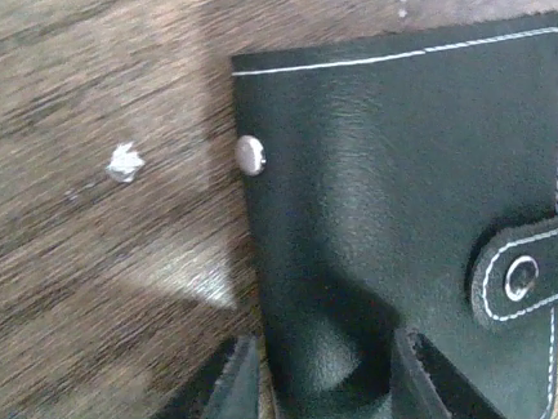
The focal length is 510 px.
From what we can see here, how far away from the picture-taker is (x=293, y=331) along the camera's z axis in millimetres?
87

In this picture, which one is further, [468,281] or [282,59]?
[468,281]

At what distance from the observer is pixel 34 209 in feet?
0.255

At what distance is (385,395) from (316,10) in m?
0.072

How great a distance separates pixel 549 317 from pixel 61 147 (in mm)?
111

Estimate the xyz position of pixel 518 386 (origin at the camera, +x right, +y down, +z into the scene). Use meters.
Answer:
(0.057, 0.042, 0.117)

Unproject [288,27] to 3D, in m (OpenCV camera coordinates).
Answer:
(0.002, -0.033, 0.089)

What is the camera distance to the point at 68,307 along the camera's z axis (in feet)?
0.273

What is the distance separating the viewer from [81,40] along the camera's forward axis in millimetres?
75

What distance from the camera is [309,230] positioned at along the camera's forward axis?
81mm

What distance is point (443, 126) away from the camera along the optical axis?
87 millimetres

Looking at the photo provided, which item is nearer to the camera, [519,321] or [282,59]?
[282,59]

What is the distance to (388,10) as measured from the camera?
0.322 feet

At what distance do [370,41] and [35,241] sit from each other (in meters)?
0.059

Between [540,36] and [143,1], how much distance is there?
75 mm

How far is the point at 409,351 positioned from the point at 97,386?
0.171 ft

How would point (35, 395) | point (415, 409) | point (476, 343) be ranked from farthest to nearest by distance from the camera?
point (476, 343) > point (35, 395) > point (415, 409)

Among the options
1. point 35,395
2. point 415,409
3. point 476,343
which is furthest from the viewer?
point 476,343

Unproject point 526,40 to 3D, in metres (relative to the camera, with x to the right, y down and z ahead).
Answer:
(0.049, -0.033, 0.093)

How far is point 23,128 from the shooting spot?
7.5 centimetres

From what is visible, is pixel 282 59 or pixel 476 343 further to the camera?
pixel 476 343

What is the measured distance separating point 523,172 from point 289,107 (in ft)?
0.184

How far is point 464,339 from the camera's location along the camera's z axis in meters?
0.102
